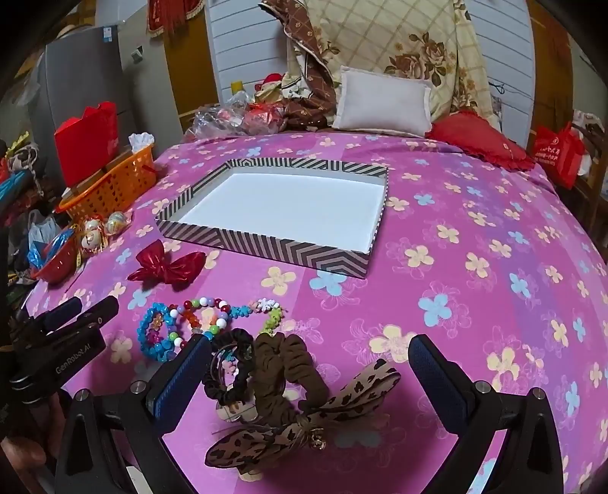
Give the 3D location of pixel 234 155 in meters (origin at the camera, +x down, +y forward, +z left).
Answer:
(-0.326, 0.588, 0.203)

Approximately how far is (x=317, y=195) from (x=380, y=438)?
339mm

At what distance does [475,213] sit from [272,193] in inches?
14.01

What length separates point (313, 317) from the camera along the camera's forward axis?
0.706ft

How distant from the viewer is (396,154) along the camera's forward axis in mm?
488

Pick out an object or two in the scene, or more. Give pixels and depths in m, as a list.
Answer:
- striped tray (266, 247): 0.257 m
- pink floral bedspread (475, 236): 0.275 m
- brown scrunchie (293, 361): 0.165 m

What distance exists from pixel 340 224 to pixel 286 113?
0.80 metres

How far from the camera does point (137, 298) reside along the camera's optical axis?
9.83 inches

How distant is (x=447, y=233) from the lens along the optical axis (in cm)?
28.2

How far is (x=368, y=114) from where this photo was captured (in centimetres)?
75.6

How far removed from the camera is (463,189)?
1.223 ft

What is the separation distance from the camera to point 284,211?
34.3 cm

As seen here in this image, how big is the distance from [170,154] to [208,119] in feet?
0.79

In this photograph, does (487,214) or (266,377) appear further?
(487,214)

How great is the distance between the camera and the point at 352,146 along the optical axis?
0.53 metres

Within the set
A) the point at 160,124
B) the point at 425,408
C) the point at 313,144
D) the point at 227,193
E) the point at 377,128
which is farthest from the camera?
the point at 160,124

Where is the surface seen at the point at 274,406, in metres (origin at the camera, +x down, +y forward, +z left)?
(0.096, 0.145, 0.022)

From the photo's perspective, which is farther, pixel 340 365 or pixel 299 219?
pixel 299 219
